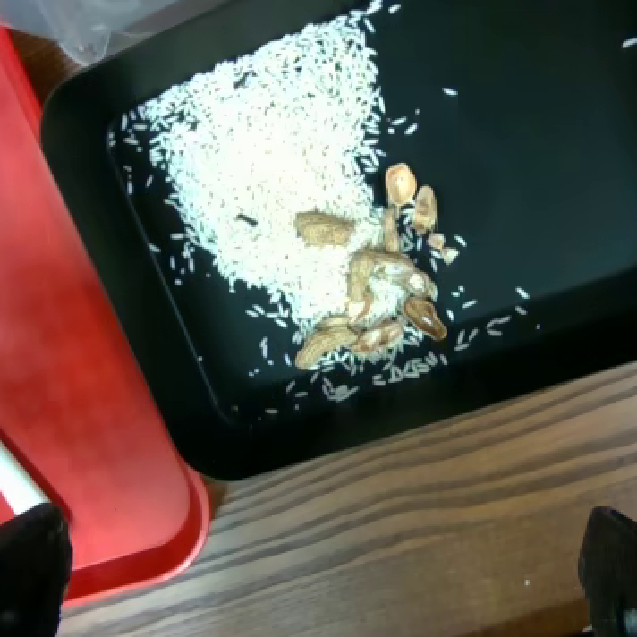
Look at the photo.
Lateral offset, tool tip to the black tray seen at (625, 215)?
(a) left by 13.2 centimeters
(b) right by 13.2 centimeters

b

How far must the end effector move forward until its tips are level with the black tray seen at (625, 215)?
(a) 18.1 centimeters
(b) 83.3 centimeters
(c) 38.9 centimeters

a

